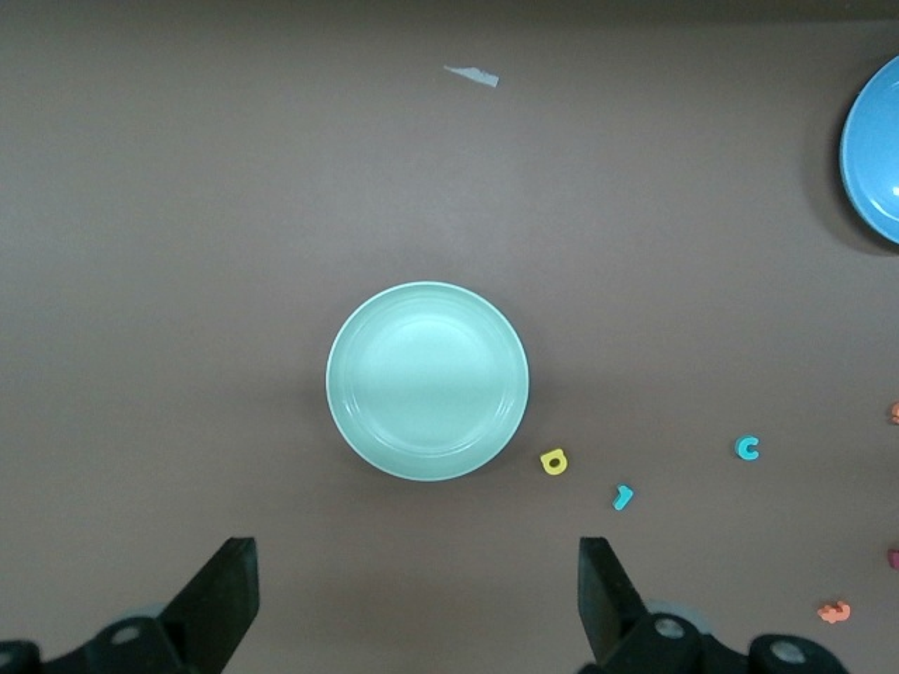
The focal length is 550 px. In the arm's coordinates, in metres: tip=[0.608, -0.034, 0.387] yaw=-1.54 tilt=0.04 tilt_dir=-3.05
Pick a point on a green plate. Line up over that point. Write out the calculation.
Green plate: pixel (426, 361)
Going straight down, the gripper lands at: (443, 354)
Offset right in the picture ≈ -0.017 m
Offset up in the picture ≈ -0.006 m
Picture right, in the arm's axes = (cos(yaw), sin(yaw)) = (cos(-1.54), sin(-1.54)) = (0.031, -1.000)
Picture up, in the arm's axes = (-sin(yaw), cos(yaw)) = (1.000, 0.031)
Move = offset right × picture right + offset up × picture up = -0.017 × (0.031, -1.000) + (-0.006) × (1.000, 0.031) = (-0.007, 0.017) m
Goal = tip + move = (0.608, -0.034) + (-0.007, 0.017) = (0.601, -0.017) m
Distance to move = √((-0.007)² + 0.017²) = 0.018 m
Lined up before the move (within 0.02 m)? 0.018 < 0.02, so yes
